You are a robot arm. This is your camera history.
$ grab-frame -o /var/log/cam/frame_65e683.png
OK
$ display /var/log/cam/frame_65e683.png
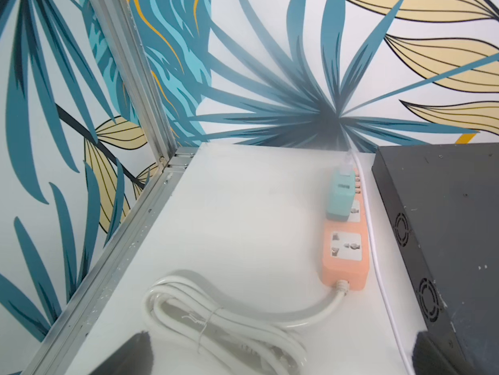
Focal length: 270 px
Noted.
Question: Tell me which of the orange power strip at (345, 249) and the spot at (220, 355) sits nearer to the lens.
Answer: the spot at (220, 355)

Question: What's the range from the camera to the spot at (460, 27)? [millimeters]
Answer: 316 millimetres

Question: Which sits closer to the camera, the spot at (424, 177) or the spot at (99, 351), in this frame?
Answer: the spot at (99, 351)

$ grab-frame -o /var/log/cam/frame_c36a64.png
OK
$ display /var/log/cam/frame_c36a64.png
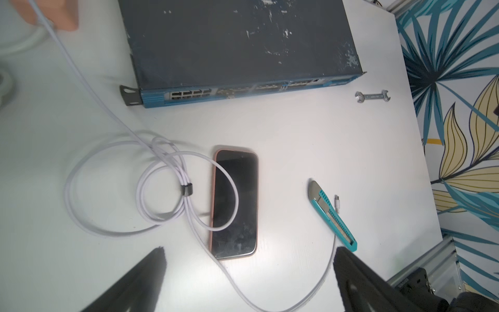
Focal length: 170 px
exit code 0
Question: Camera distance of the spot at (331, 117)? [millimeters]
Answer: 396 millimetres

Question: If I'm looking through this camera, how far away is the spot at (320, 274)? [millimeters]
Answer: 324 millimetres

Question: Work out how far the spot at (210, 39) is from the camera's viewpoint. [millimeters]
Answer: 245 millimetres

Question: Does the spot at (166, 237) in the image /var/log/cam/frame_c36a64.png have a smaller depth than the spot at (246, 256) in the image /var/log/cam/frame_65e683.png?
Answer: yes

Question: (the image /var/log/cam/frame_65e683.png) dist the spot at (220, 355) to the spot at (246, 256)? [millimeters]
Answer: 114 millimetres

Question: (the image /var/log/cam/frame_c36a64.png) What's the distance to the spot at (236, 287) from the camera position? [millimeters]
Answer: 255 millimetres

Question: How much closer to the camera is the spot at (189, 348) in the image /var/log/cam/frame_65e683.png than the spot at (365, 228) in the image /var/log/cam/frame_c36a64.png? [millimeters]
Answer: 129 millimetres

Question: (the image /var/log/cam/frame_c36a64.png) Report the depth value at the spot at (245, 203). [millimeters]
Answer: 269 millimetres

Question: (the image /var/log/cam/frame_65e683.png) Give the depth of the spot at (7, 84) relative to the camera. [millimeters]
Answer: 295 millimetres

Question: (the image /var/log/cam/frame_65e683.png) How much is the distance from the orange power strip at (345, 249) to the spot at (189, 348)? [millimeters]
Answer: 179 millimetres

